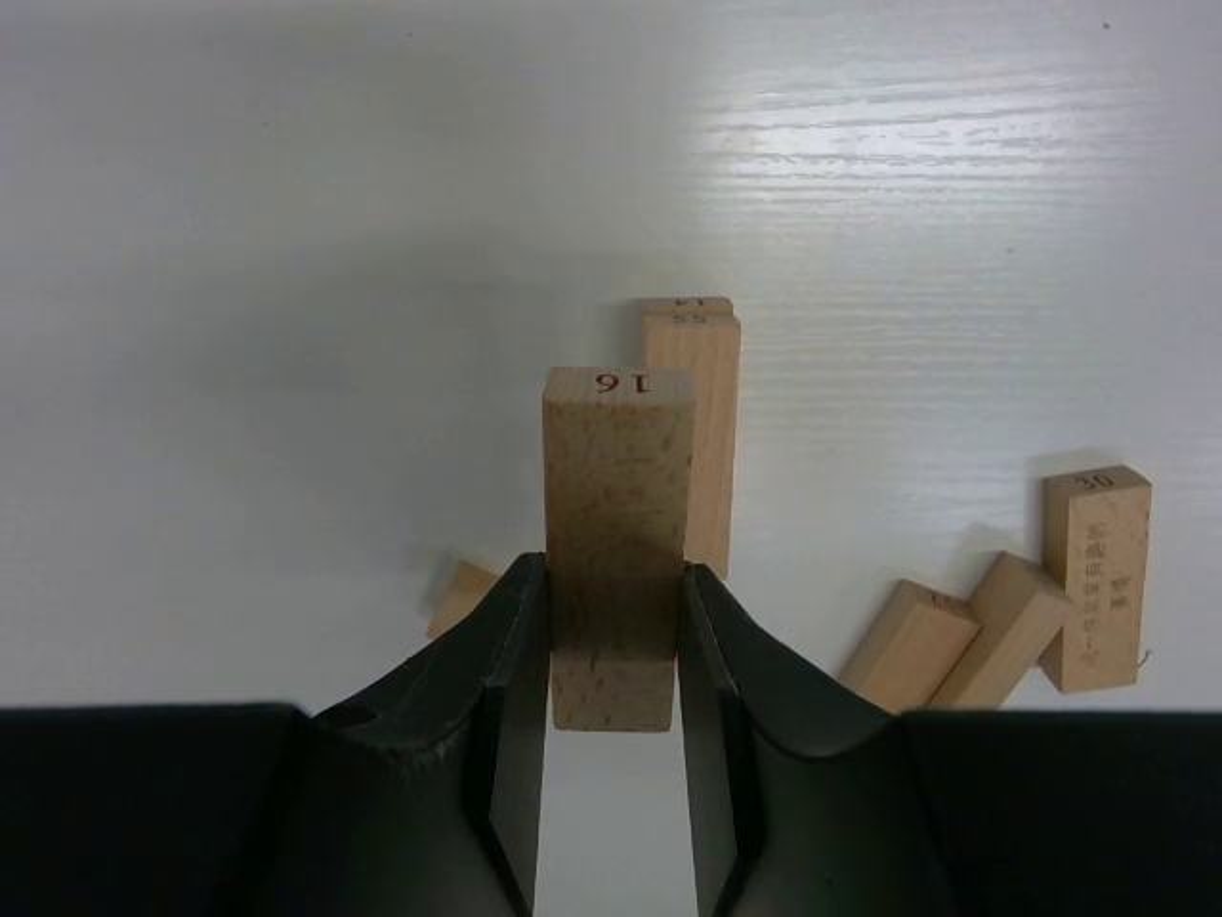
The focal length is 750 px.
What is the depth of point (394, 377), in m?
0.225
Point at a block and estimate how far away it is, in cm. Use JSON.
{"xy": [617, 425], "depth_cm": 11.9}
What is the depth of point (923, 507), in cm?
23.7
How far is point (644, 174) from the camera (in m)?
0.201
